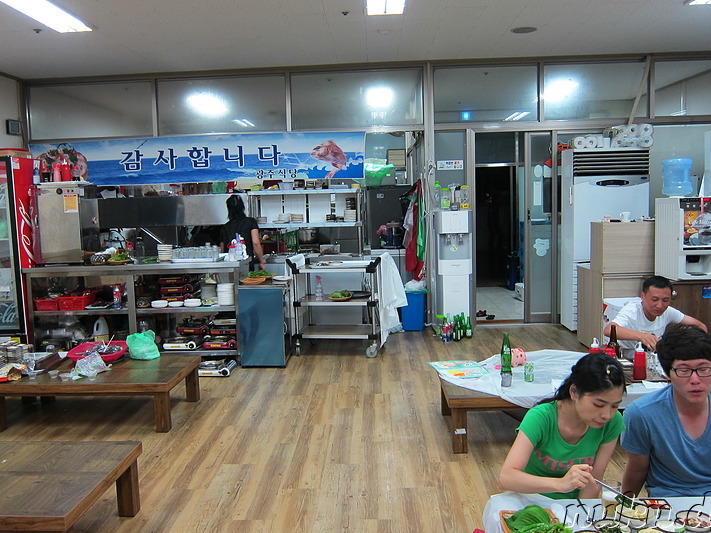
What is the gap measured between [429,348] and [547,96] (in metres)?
3.44

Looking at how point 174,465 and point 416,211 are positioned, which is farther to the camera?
point 416,211

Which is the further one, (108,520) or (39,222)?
(39,222)

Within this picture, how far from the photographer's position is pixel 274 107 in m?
7.26

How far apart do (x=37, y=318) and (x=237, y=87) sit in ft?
11.7

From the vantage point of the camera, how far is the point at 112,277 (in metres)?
6.18

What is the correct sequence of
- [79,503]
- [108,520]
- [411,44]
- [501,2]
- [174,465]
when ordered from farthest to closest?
[411,44], [501,2], [174,465], [108,520], [79,503]

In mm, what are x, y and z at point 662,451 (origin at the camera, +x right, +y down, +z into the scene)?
(1117, 674, 2146)

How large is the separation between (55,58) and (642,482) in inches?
270

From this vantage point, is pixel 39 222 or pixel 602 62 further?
pixel 602 62

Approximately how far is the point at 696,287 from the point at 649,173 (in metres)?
1.95

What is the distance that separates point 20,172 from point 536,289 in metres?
6.03

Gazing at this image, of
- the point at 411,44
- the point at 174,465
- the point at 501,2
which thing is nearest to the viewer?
the point at 174,465

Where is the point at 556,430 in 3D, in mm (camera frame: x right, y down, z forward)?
(738, 603, 2158)

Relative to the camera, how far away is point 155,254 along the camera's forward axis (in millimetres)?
7268

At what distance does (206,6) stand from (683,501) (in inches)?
193

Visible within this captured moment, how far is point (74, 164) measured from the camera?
7.32m

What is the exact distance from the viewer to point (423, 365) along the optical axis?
5.69 metres

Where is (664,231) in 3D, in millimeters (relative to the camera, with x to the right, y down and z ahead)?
(2984, -338, 5694)

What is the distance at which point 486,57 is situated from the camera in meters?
7.01

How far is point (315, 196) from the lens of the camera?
7074 millimetres

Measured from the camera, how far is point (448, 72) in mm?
7173

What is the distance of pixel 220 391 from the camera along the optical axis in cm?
504
